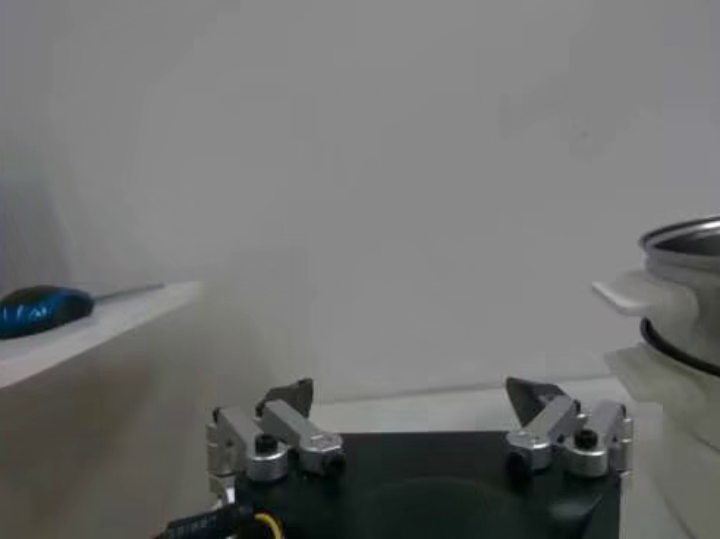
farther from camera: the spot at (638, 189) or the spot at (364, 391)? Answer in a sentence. The farther one is the spot at (364, 391).
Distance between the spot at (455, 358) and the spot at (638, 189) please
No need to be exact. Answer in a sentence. It comes to 13 in.
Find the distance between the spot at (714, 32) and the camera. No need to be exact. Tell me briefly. Roughly 22 in.
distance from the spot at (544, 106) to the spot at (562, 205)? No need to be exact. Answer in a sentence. My estimate is 5 in.
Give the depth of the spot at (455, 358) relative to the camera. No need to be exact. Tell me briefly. Somewhere near 27 in.
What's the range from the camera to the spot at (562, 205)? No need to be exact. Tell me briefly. Roughly 25 in.
